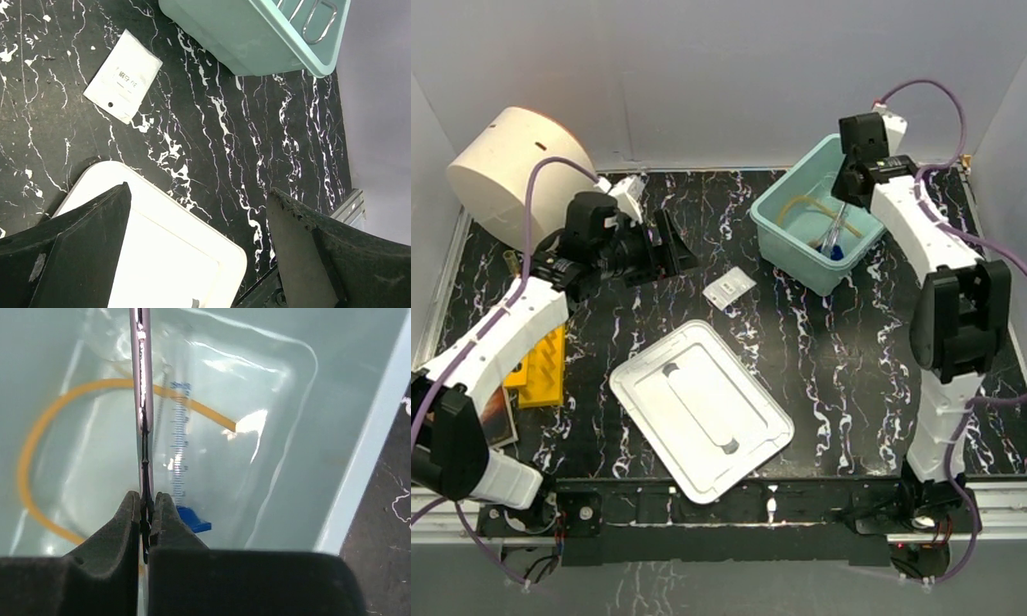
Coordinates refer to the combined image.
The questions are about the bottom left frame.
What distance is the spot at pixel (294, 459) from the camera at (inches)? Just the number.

10.0

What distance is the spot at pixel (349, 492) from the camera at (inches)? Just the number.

6.1

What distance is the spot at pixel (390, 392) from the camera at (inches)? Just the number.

6.1

